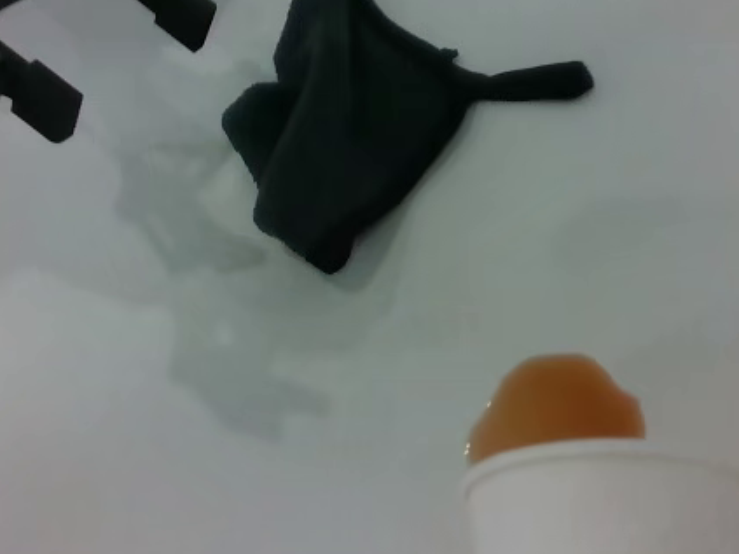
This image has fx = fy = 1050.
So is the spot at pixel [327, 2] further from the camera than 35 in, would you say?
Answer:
No
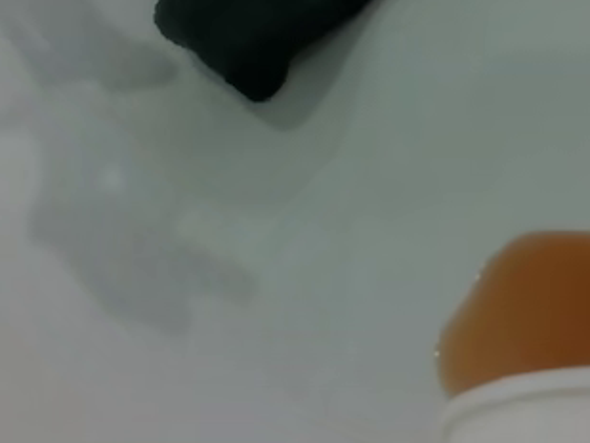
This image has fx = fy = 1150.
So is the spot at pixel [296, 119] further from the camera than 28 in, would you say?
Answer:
No
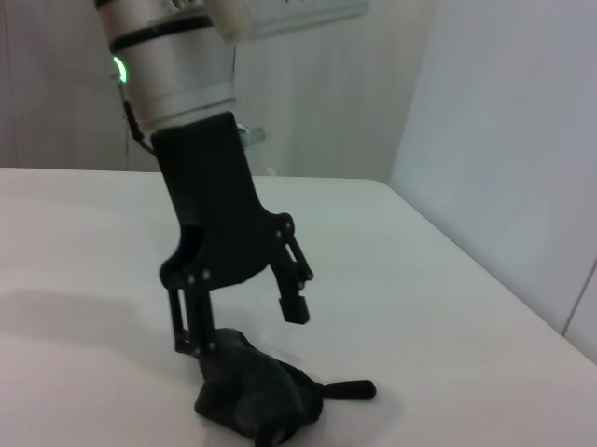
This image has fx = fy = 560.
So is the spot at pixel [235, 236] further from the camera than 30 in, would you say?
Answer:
No
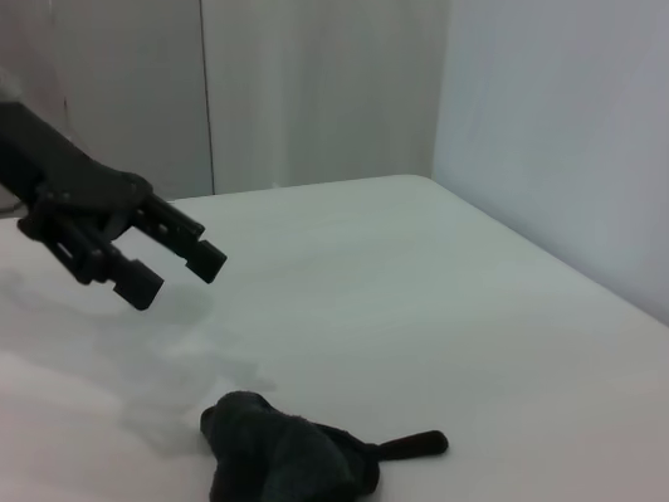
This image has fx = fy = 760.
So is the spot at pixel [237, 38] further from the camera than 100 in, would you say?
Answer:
No
